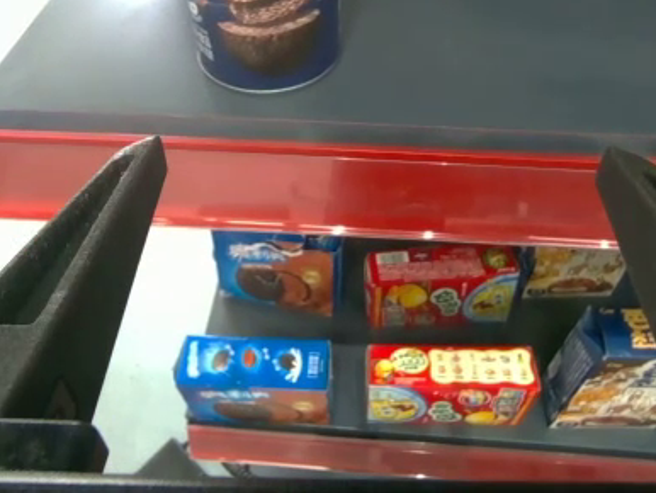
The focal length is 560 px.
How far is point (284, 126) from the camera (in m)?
0.229
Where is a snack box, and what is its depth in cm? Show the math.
Position in the image: (435, 383)
Edge pixels: (369, 383), (538, 386)
Span in the image = √((538 − 369)² + (386 − 383)²) = 169 px
Actual span ≈ 14.5 cm
Depth = focal length × actual span ÷ span in the image = 560 × 14.5 ÷ 169 = 48.0 cm
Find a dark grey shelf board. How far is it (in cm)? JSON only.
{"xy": [580, 16], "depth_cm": 27.7}
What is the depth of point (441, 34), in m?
0.267
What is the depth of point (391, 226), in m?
0.237
